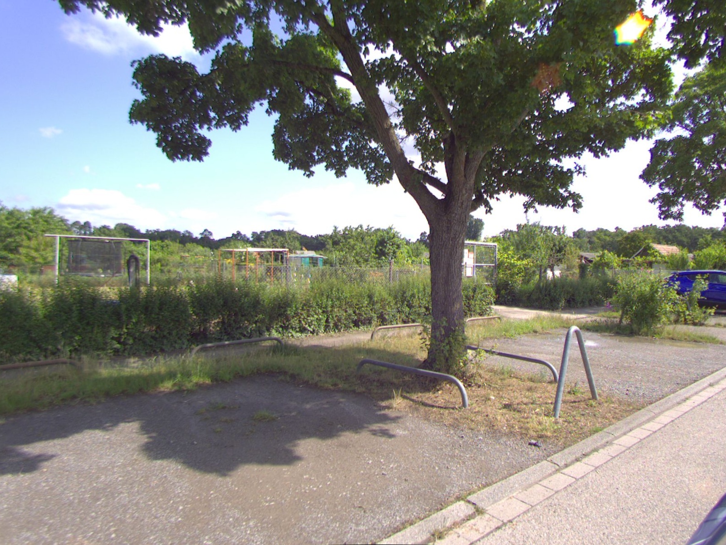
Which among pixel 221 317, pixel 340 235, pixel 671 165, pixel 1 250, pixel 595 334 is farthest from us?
pixel 340 235

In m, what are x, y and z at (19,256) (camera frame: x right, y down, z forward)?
(-18.50, -0.82, 25.15)

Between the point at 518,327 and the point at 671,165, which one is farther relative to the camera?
the point at 671,165

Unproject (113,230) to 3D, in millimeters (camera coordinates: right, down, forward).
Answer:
(-26254, -4255, 48603)

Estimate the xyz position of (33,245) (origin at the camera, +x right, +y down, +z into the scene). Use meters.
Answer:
(-17.93, -1.39, 25.33)

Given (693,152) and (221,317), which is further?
(693,152)

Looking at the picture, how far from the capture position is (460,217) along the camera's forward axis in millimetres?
5586

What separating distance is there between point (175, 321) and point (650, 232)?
42447mm

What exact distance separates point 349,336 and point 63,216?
32.1 metres

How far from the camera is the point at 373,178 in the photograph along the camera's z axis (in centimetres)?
852

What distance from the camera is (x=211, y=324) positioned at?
8.76 m

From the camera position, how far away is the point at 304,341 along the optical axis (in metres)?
9.17

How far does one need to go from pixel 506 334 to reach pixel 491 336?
0.57 m

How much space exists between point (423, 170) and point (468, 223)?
0.90m

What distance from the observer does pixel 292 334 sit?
31.9ft

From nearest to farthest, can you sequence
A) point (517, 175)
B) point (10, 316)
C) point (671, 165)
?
point (517, 175)
point (10, 316)
point (671, 165)

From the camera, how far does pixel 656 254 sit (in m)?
32.7

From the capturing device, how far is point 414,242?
49642 millimetres

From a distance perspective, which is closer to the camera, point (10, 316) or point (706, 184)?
point (10, 316)

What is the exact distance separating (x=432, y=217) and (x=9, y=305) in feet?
20.9

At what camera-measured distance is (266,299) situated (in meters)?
9.44

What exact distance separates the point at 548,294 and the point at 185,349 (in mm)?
13058

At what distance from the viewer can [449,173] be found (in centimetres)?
567
